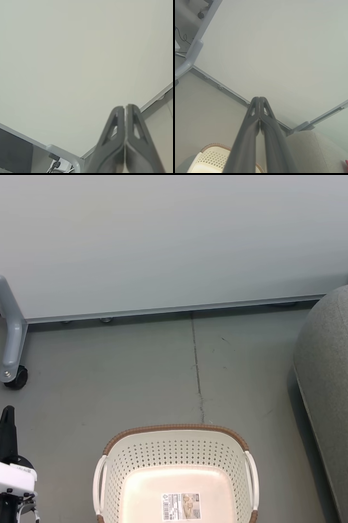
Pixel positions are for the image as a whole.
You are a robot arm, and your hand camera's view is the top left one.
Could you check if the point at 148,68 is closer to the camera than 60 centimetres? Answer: no
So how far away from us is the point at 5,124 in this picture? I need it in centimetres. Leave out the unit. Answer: 91.0
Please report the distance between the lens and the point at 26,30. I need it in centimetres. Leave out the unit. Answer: 69.9
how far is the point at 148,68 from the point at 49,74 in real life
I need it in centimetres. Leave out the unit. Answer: 35.3
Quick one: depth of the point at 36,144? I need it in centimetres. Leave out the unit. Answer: 97.4
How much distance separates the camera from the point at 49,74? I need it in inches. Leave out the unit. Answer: 30.7
